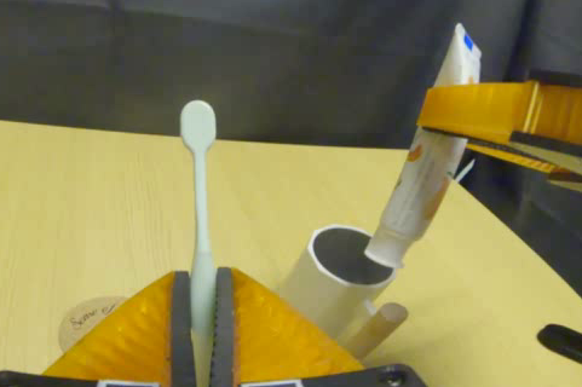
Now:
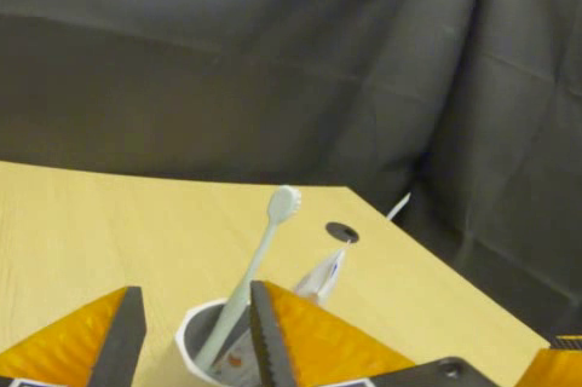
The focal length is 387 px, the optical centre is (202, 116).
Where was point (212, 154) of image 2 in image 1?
[307, 122]
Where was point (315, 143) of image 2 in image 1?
[393, 110]
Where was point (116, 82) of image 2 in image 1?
[228, 65]
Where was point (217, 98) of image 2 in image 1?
[311, 75]
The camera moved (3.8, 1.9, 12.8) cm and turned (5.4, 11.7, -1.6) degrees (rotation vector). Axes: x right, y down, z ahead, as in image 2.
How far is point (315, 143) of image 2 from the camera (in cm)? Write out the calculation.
Same point in image 1: (393, 110)
Lens distortion: too large to triangulate
Depth by eye ≈ 80.1 cm
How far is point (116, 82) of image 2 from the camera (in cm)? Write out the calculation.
Same point in image 1: (228, 65)
Lens distortion: too large to triangulate
Depth by eye ≈ 61.6 cm
